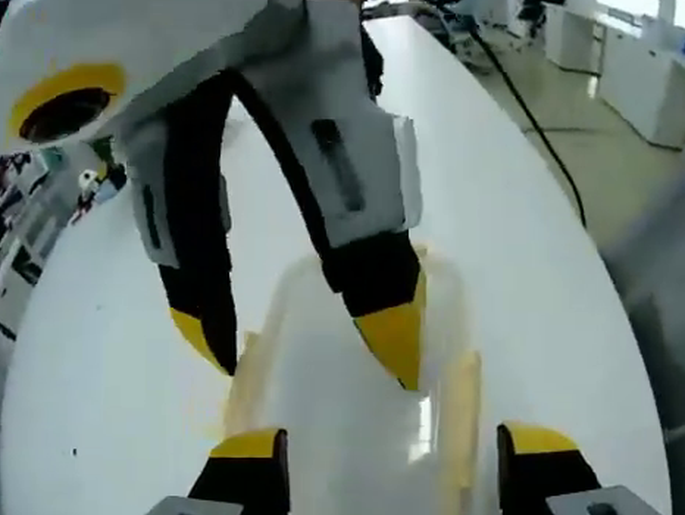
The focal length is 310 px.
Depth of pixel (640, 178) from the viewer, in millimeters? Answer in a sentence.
Pixel (640, 178) is at a depth of 1236mm.

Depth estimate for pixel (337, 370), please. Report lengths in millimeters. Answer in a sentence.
Pixel (337, 370) lies at roughly 216mm from the camera.

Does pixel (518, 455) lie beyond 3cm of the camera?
yes

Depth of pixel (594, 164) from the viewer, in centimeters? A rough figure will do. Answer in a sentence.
The range from the camera to pixel (594, 164) is 140cm.

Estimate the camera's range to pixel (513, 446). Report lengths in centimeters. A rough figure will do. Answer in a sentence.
Pixel (513, 446) appears at a camera distance of 7cm.

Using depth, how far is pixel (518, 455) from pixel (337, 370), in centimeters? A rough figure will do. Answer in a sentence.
Going straight from pixel (518, 455) to pixel (337, 370) covers 16cm.

